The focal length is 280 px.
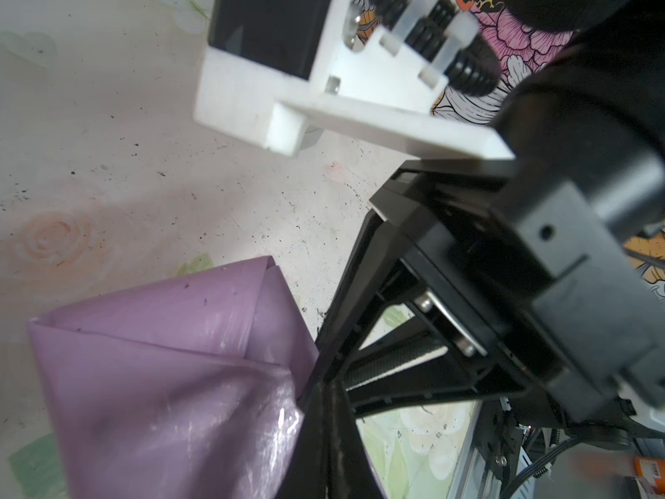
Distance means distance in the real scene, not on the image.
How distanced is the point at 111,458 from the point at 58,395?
0.97 inches

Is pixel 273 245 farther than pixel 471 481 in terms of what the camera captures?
No

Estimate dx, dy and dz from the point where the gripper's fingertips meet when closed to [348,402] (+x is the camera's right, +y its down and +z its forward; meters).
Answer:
(0.006, -0.006, -0.012)

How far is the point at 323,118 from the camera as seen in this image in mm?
83

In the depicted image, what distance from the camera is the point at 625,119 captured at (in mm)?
71

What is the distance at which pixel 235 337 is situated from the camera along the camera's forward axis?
0.110m

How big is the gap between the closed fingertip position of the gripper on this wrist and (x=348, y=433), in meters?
0.025

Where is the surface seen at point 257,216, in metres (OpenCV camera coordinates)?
(-0.078, -0.033, 0.286)

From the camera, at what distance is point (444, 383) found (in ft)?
0.335

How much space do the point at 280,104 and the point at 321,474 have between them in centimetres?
8.7

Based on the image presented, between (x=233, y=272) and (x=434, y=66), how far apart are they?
10.2 cm

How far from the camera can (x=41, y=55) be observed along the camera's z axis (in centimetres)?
22.3

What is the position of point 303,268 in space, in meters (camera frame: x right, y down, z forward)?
(-0.032, 0.018, 0.296)

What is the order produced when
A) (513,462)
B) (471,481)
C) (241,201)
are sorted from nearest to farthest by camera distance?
(241,201)
(471,481)
(513,462)

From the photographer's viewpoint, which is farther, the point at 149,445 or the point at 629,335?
the point at 149,445

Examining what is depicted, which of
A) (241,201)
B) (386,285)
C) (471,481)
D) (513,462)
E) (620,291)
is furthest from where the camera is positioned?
(513,462)

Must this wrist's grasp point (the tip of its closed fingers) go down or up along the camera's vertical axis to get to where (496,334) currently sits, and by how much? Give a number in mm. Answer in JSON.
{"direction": "up", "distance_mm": 24}

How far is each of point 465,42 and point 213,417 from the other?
0.142 metres

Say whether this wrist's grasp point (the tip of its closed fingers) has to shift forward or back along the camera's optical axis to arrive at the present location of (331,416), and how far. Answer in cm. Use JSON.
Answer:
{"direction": "back", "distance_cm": 1.8}

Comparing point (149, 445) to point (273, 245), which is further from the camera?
point (273, 245)

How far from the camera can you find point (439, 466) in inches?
12.21

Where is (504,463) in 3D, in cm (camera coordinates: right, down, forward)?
(20.8, 24.2, 35.1)

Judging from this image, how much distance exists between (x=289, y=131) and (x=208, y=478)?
0.109 metres

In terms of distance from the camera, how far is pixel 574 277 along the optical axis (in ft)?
0.198

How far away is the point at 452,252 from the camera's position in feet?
0.259

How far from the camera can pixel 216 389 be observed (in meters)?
0.101

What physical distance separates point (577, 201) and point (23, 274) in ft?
0.899
